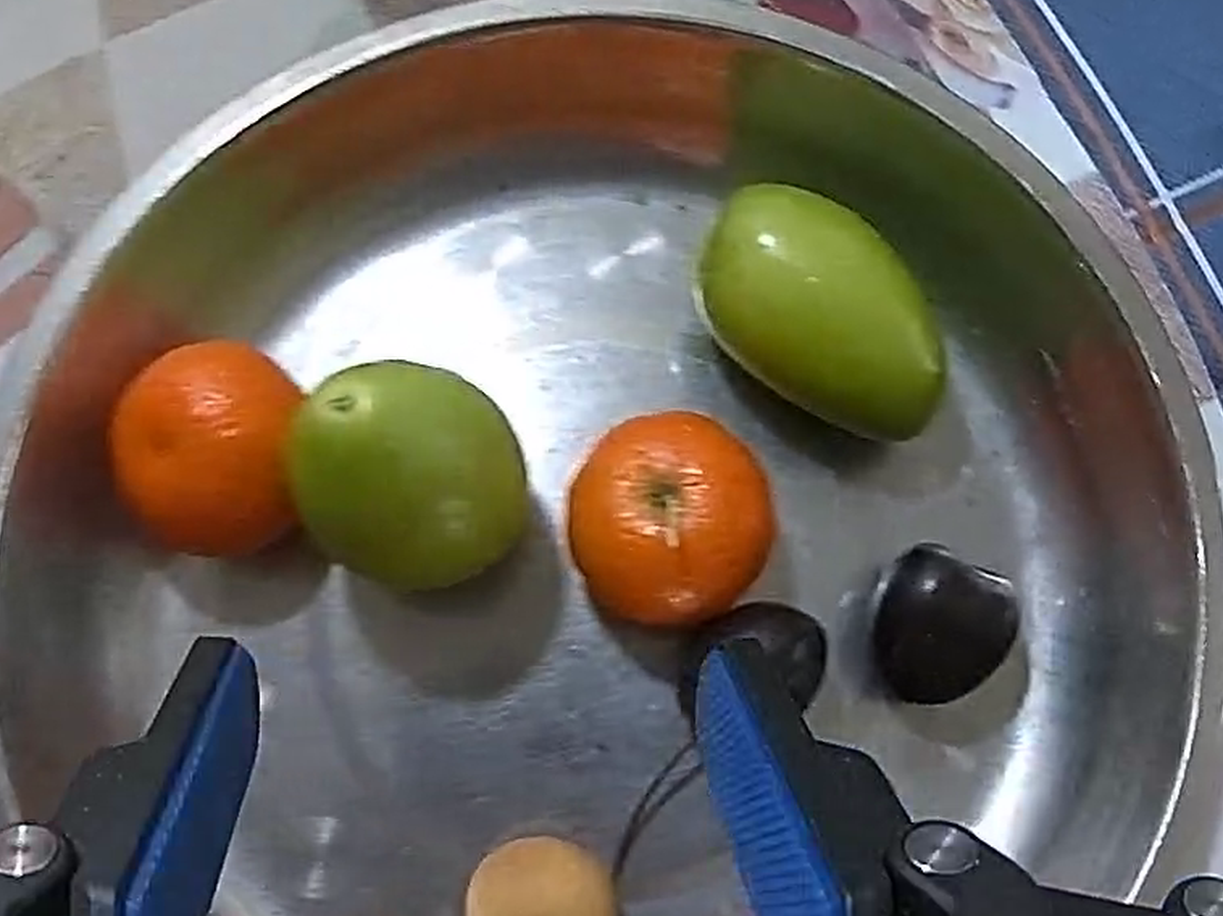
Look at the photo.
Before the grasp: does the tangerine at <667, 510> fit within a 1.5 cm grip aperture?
no

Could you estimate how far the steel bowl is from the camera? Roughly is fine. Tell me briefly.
Maybe 20 cm.

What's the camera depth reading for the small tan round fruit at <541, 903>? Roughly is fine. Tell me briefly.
The small tan round fruit at <541, 903> sits about 15 cm away.

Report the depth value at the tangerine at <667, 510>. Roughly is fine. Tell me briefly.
I'd estimate 16 cm.

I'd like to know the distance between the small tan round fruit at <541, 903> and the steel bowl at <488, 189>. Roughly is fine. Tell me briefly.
~14 cm

